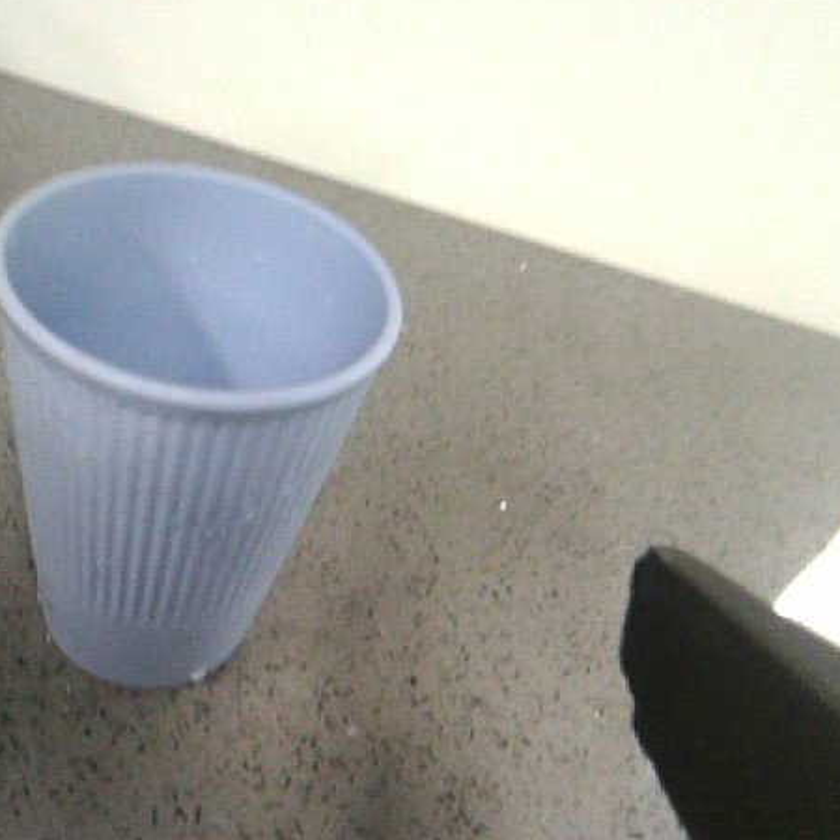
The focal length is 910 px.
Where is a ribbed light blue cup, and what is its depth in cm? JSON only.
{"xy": [202, 325], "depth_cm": 23.3}
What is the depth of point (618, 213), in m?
0.45
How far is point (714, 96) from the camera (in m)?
0.40
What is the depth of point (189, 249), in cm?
22.3
